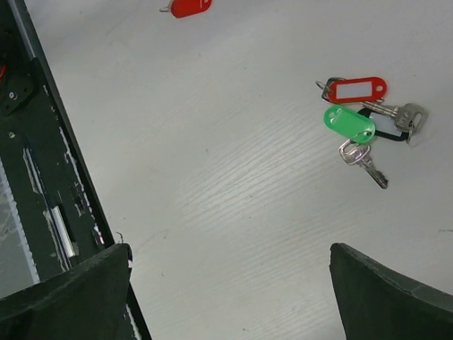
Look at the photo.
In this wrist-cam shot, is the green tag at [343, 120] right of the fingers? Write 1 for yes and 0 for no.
1
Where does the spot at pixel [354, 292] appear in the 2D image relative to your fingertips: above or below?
The spot at pixel [354, 292] appears below the fingertips in the 2D image.
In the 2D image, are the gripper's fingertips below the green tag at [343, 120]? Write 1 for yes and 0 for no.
1.
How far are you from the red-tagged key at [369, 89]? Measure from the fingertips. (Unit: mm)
Approximately 229 mm.
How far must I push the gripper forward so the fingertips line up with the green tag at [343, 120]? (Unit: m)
Around 0.174 m to go.
